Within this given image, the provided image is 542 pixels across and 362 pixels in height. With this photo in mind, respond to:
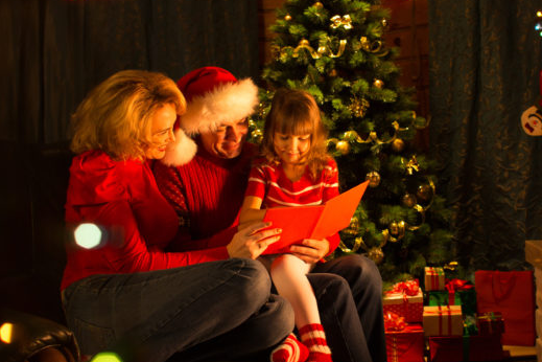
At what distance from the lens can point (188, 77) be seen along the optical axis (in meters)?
2.13

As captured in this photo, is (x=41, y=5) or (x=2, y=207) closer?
(x=2, y=207)

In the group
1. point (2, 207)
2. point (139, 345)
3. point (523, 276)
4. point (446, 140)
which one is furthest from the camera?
point (446, 140)

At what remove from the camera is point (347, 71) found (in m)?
2.91

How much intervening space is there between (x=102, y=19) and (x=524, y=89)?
239 cm

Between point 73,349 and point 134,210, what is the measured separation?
0.48 m

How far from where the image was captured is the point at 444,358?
2.53 metres

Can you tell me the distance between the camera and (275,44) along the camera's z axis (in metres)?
2.90

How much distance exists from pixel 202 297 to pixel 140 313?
0.49 feet

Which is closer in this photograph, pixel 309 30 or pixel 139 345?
pixel 139 345

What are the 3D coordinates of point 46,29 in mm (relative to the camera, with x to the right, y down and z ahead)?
(-1311, -884, 3767)

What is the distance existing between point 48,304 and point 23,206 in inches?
11.5

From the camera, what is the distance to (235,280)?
1540 mm

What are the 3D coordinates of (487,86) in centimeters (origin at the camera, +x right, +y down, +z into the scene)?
(112, -49, 314)

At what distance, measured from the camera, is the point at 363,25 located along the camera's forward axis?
285 cm

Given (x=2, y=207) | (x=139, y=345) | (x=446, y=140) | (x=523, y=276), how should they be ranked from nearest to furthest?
1. (x=139, y=345)
2. (x=2, y=207)
3. (x=523, y=276)
4. (x=446, y=140)

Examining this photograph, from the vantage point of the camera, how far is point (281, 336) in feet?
5.32

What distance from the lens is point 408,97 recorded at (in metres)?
2.93

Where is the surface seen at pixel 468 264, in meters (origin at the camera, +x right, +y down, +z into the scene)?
(1.06, 0.45, 3.25)

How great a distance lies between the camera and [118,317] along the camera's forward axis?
4.93 feet

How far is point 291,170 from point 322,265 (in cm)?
33

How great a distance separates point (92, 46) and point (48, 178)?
2.01m

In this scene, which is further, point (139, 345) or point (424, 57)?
point (424, 57)
